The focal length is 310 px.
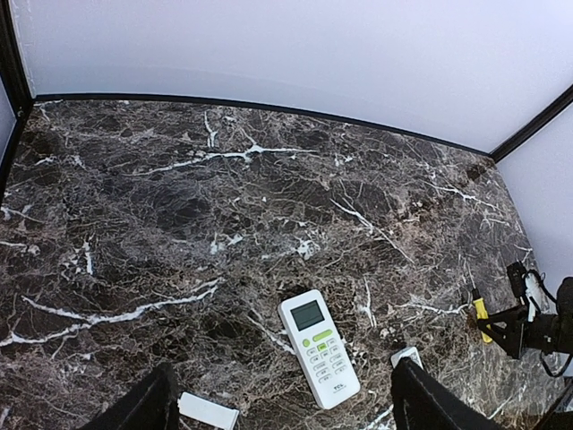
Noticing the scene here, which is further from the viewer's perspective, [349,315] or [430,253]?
[430,253]

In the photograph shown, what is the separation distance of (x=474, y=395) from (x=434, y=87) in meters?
0.57

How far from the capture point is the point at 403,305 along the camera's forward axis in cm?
41.0

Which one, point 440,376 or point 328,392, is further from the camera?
point 440,376

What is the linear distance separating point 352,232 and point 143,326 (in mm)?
304

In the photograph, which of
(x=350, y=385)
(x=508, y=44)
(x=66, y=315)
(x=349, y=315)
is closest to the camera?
(x=66, y=315)

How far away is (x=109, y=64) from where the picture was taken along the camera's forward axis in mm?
372

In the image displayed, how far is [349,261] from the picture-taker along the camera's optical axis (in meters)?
0.41

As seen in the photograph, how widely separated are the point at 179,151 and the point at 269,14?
0.23m

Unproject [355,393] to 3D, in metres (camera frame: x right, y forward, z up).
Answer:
(0.095, 0.328, -0.218)

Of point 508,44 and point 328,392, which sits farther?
point 508,44

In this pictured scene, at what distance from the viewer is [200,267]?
0.34m

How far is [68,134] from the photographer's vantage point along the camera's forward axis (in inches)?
13.66

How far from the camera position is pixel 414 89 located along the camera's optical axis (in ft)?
1.72

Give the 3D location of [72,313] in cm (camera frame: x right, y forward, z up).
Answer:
(-21.8, 26.2, -10.3)

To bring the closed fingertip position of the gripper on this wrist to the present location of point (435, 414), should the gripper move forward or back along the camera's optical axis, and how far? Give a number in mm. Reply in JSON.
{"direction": "back", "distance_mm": 32}

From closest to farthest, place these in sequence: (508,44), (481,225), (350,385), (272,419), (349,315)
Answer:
1. (272,419)
2. (350,385)
3. (349,315)
4. (508,44)
5. (481,225)

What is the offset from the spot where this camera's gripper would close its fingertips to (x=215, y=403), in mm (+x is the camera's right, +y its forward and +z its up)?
(-68, 182, -141)

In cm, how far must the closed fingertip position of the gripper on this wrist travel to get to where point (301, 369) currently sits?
26.1

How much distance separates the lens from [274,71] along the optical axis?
450 mm

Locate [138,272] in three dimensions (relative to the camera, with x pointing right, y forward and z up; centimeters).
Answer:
(-15.4, 31.0, -6.2)

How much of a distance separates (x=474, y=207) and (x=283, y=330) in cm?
52.5

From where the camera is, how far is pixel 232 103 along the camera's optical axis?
1.548 feet

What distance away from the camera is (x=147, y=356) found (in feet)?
0.90

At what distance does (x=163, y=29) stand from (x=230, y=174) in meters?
0.23

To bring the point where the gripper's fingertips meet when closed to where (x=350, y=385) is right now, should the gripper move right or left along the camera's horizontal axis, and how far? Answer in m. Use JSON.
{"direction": "right", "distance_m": 0.081}

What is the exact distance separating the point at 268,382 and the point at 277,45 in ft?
1.46
